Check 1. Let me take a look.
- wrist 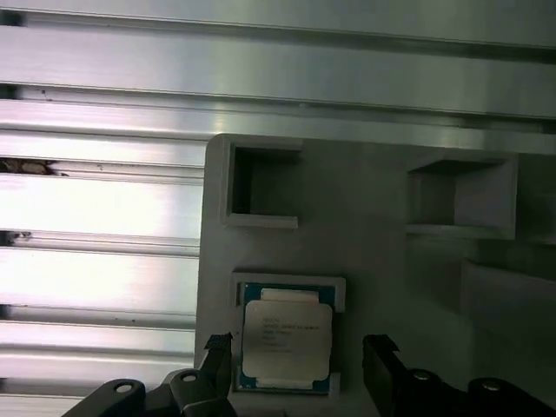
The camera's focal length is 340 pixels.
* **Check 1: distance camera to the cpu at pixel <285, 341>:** 16.6 centimeters
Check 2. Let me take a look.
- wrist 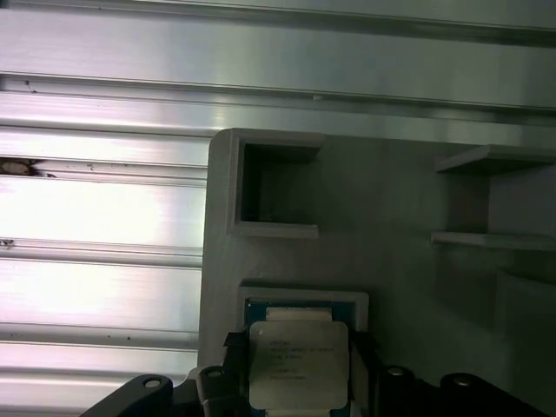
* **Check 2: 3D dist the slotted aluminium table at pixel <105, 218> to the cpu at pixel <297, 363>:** 11.2 centimeters
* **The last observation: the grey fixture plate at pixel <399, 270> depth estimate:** 16.3 centimeters
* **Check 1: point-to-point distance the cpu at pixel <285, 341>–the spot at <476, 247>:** 11.4 centimeters
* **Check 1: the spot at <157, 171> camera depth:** 18.7 centimeters
